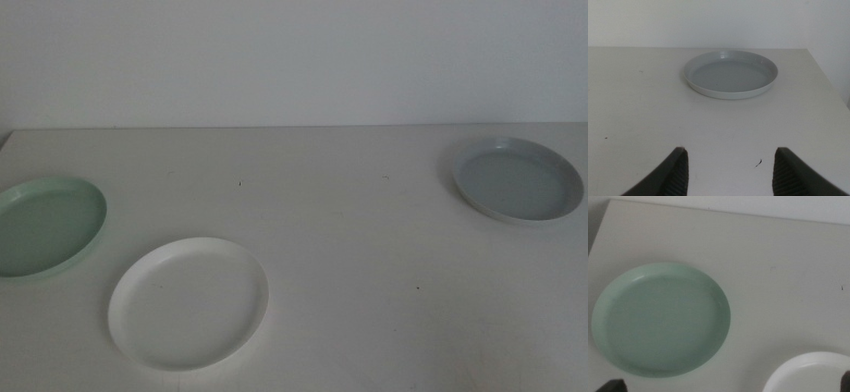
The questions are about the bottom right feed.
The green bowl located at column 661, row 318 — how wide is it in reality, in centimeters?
18.5 centimeters
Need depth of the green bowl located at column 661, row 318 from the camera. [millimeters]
486 millimeters
